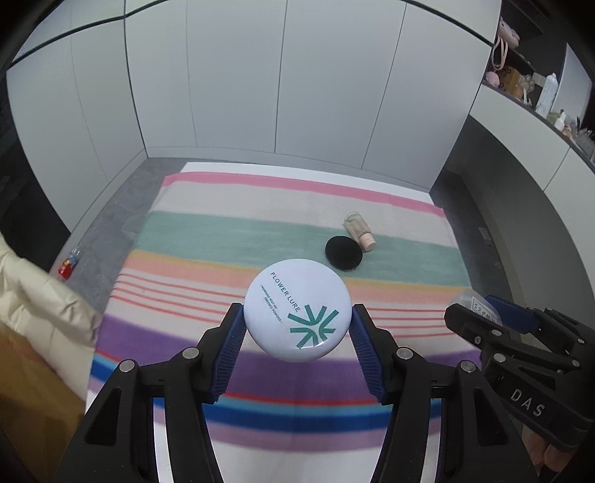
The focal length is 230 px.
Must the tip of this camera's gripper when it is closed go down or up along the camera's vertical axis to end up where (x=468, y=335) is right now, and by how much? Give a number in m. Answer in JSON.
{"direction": "down", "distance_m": 0.019}

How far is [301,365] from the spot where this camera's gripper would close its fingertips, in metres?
0.132

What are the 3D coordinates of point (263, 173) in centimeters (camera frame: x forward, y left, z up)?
(41.5, 6.2, 14.8)

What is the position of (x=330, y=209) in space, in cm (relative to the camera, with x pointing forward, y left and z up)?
(37.4, -5.7, 6.9)

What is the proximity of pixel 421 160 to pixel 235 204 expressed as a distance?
42.34 inches

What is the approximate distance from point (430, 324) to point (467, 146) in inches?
71.53

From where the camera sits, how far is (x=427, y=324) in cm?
26.6

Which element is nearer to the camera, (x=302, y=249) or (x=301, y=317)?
(x=301, y=317)

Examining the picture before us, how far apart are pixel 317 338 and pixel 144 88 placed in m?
1.473

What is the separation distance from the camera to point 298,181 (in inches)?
16.18

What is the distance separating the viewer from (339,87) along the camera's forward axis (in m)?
0.800

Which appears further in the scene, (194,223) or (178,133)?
(178,133)

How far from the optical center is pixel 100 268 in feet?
2.382

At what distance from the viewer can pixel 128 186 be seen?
1032 millimetres

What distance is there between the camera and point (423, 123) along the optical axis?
84.0 cm

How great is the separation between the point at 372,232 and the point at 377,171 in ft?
3.045

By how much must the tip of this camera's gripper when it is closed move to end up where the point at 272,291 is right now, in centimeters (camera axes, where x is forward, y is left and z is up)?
(-1.5, 1.2, 1.4)

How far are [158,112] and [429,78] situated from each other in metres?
1.402

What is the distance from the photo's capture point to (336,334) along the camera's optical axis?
0.339 feet

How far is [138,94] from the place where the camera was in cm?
84.1

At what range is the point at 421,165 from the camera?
1.026 metres

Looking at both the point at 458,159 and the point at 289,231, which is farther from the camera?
the point at 458,159

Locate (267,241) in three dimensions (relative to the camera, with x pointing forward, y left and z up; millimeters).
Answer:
(322, 40, 14)

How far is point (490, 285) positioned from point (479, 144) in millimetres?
1157

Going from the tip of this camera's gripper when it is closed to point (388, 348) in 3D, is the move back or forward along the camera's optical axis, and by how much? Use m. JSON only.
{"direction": "back", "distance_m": 0.053}

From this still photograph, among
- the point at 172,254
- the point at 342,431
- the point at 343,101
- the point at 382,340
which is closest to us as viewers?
the point at 382,340

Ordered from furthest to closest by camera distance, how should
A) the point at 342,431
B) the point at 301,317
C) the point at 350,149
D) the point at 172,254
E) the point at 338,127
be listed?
the point at 350,149 → the point at 338,127 → the point at 172,254 → the point at 342,431 → the point at 301,317
